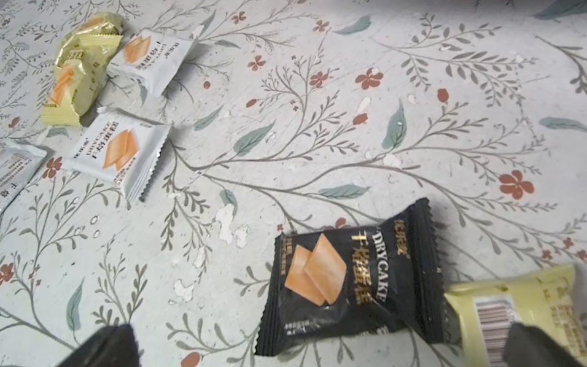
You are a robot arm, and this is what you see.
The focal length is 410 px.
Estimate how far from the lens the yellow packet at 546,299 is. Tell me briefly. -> It's roughly 155mm from the lens.
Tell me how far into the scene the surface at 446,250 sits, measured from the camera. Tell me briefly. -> Roughly 195mm.
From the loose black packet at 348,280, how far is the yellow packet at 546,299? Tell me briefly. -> Roughly 77mm.
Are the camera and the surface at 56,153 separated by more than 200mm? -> Yep.
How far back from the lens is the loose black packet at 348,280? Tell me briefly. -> It's about 187mm away.
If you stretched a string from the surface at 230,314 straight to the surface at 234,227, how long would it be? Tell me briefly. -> It comes to 45mm.
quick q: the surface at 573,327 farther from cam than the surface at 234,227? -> Nope.
